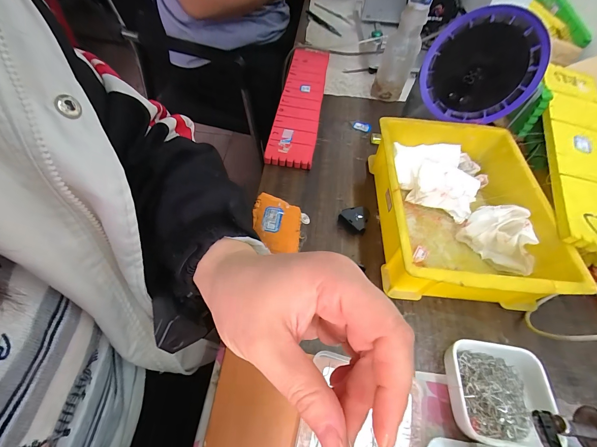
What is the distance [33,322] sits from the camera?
164 mm

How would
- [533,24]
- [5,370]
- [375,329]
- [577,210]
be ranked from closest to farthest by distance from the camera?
1. [375,329]
2. [5,370]
3. [577,210]
4. [533,24]

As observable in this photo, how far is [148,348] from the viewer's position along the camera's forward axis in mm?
264

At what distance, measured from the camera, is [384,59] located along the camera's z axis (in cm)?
54.1

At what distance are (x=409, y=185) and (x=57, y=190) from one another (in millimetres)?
395

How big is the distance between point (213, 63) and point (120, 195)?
668 mm

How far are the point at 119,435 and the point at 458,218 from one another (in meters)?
0.454

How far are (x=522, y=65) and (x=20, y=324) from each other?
0.570 m

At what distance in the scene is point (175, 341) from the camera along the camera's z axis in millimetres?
207

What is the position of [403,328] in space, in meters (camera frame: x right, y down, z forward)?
(0.044, 0.045, 0.123)

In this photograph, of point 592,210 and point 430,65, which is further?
point 430,65

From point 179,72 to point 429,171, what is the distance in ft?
2.455

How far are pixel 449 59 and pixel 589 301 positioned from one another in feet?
1.201

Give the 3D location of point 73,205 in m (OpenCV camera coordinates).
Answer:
(-0.143, -0.011, 0.172)

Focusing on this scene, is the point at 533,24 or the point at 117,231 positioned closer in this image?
the point at 117,231

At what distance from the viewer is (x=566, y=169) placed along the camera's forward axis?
1.154 feet

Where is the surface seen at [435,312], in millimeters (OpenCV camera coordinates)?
(152, 101, 329)

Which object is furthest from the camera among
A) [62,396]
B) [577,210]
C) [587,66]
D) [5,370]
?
[587,66]

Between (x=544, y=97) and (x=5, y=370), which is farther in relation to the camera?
(x=544, y=97)

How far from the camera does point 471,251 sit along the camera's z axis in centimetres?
37.4

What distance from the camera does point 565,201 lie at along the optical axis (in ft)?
1.063

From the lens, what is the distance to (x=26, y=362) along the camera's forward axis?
15.8 centimetres

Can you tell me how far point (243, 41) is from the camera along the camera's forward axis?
81.7 centimetres
